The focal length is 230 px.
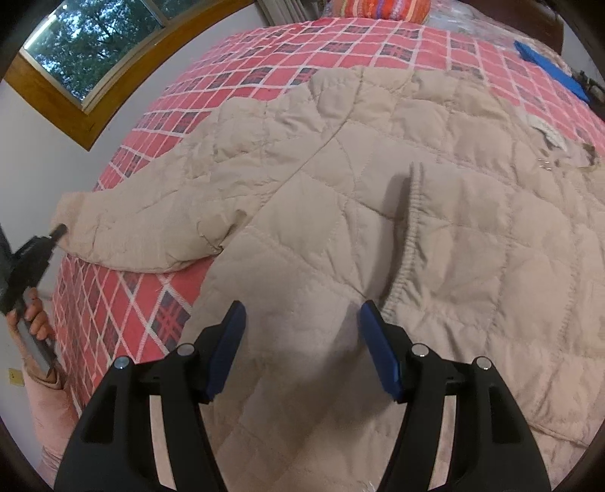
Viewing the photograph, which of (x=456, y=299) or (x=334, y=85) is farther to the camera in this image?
(x=334, y=85)

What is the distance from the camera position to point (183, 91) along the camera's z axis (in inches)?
13.84

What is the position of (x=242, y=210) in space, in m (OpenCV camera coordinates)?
(-0.043, -0.027, 0.158)

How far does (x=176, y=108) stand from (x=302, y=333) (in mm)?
445

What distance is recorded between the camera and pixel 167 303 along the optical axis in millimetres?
184

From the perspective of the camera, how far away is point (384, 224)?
0.129 m

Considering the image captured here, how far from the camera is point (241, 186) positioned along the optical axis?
0.534 ft

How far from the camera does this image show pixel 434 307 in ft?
0.326

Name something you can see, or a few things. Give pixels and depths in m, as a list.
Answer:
- red plaid bedspread [151,303]: 0.191 m
- elastic-edged pocket [412,227]: 0.110 m

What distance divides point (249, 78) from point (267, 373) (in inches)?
14.78

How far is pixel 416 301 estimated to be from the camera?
104 millimetres

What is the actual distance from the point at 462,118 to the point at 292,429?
0.256 meters

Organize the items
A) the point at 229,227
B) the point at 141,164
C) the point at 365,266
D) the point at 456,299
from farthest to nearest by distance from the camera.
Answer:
the point at 141,164
the point at 229,227
the point at 365,266
the point at 456,299

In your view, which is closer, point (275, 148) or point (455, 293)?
point (455, 293)

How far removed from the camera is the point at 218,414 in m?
0.117

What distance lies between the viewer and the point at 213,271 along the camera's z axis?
154 millimetres

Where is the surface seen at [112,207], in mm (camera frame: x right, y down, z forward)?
(-290, -62, 255)

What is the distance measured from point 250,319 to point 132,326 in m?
0.173
